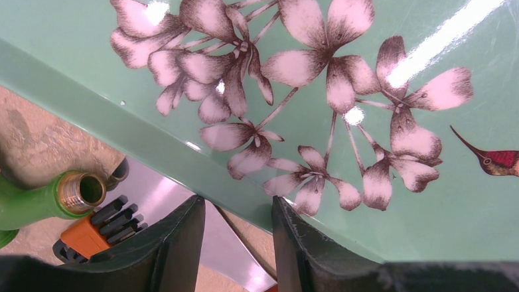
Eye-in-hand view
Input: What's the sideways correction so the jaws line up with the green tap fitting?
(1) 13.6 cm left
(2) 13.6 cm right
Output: (1) 13.6 cm left
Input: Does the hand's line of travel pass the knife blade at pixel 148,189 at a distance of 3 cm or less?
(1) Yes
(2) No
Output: (2) No
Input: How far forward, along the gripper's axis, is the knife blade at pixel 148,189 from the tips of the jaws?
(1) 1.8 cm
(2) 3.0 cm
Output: (1) 1.8 cm
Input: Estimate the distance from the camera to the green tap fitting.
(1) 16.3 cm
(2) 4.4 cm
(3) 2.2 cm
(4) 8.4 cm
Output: (1) 16.3 cm
